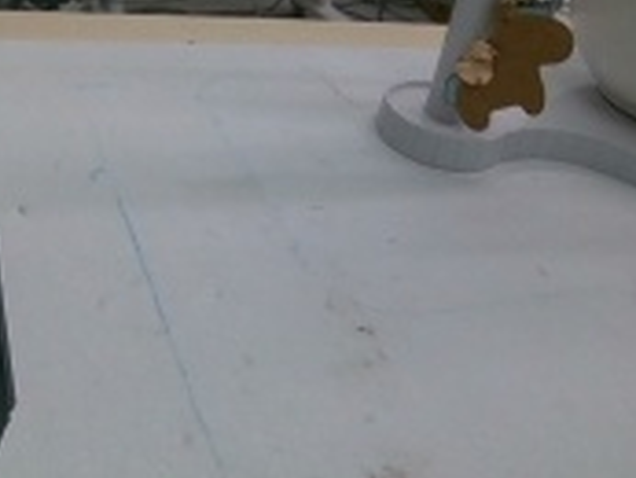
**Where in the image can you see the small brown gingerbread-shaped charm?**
512,64

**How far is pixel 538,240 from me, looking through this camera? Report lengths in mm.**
317 millimetres

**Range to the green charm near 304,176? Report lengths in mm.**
I'd need a view that shows the green charm, and this one doesn't.

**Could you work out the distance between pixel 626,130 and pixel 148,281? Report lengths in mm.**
250 millimetres

